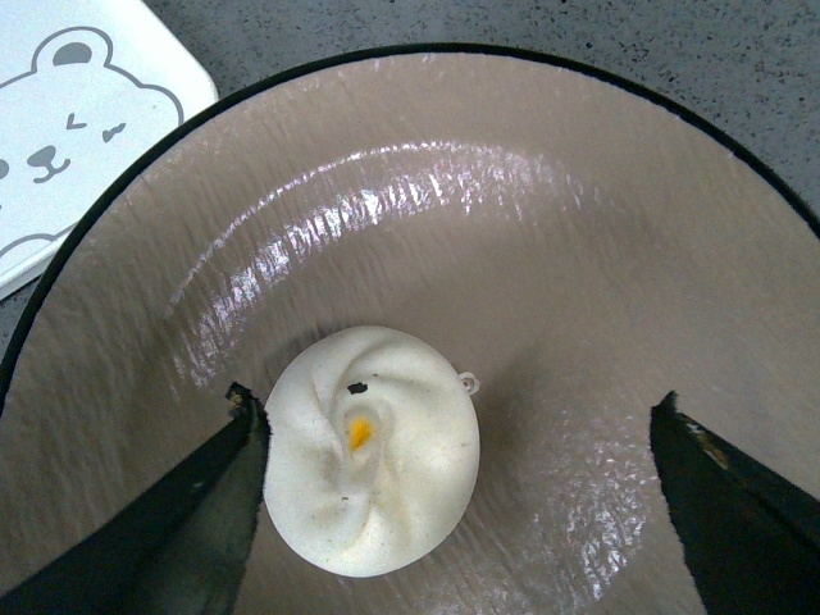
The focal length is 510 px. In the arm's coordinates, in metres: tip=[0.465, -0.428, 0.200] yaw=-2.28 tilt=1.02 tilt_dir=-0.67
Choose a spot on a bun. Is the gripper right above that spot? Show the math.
Bun: pixel (373, 469)
Where the gripper would land: (449, 449)
Error right in the image ≈ -0.017 m
Error up in the image ≈ -0.004 m
Image right, in the arm's axes = (cos(yaw), sin(yaw)) = (cos(-2.28), sin(-2.28)) = (-0.651, -0.759)
Image up, in the arm's axes = (-sin(yaw), cos(yaw)) = (0.759, -0.651)
Move = error right × image right + error up × image up = -0.017 × (-0.651, -0.759) + (-0.004) × (0.759, -0.651) = (0.008, 0.016) m
Target = tip + move = (0.465, -0.428) + (0.008, 0.016) = (0.473, -0.412) m
Distance to move = √(0.008² + 0.016²) = 0.018 m
Lined up (within 0.02 m)? 0.018 < 0.02, so yes
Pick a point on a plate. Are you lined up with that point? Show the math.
Plate: pixel (511, 229)
Where the gripper would land: (449, 449)
Error right in the image ≈ 0.021 m
Error up in the image ≈ 0.071 m
Image right, in the arm's axes = (cos(yaw), sin(yaw)) = (cos(-2.28), sin(-2.28)) = (-0.651, -0.759)
Image up, in the arm's axes = (-sin(yaw), cos(yaw)) = (0.759, -0.651)
Move = error right × image right + error up × image up = 0.021 × (-0.651, -0.759) + 0.071 × (0.759, -0.651) = (0.040, -0.062) m
Target = tip + move = (0.465, -0.428) + (0.040, -0.062) = (0.505, -0.490) m
Distance to move = √(0.040² + (-0.062)²) = 0.074 m
Lined up (within 0.02 m)? 0.074 ≥ 0.02, so no
